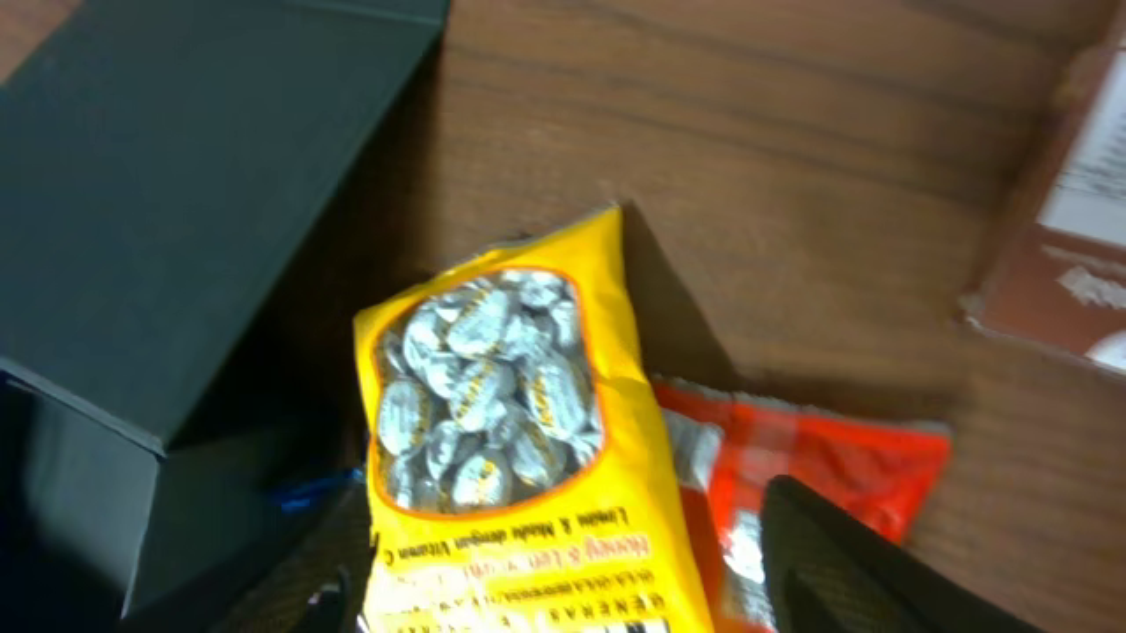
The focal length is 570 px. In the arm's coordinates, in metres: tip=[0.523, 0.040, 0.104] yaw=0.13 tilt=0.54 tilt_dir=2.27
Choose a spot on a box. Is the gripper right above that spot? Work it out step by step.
Box: pixel (1045, 299)
Where the gripper would land: (641, 437)
Gap right in the picture ≈ 0.102 m
Gap up in the picture ≈ 0.040 m
Picture right, in the arm's axes = (cos(yaw), sin(yaw)) = (cos(0.13), sin(0.13)) = (0.992, 0.130)
Picture up, in the arm's axes = (-sin(yaw), cos(yaw)) = (-0.130, 0.992)
Move = gap right × picture right + gap up × picture up = 0.102 × (0.992, 0.130) + 0.040 × (-0.130, 0.992) = (0.096, 0.053) m
Target = tip + move = (0.523, 0.040) + (0.096, 0.053) = (0.619, 0.093) m
Length of the move = √(0.096² + 0.053²) = 0.110 m
Lined up (within 0.02 m)? 0.110 ≥ 0.02, so no
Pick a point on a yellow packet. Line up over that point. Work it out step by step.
Yellow packet: pixel (530, 535)
Where the gripper would land: (641, 437)
Gap right in the picture ≈ -0.034 m
Gap up in the picture ≈ -0.033 m
Picture right, in the arm's axes = (cos(yaw), sin(yaw)) = (cos(0.13), sin(0.13)) = (0.992, 0.130)
Picture up, in the arm's axes = (-sin(yaw), cos(yaw)) = (-0.130, 0.992)
Move = gap right × picture right + gap up × picture up = -0.034 × (0.992, 0.130) + (-0.033) × (-0.130, 0.992) = (-0.029, -0.037) m
Target = tip + move = (0.523, 0.040) + (-0.029, -0.037) = (0.494, 0.003) m
Length of the move = √((-0.029)² + (-0.037)²) = 0.047 m
Lined up to begin with (within 0.02 m)? 0.047 ≥ 0.02, so no
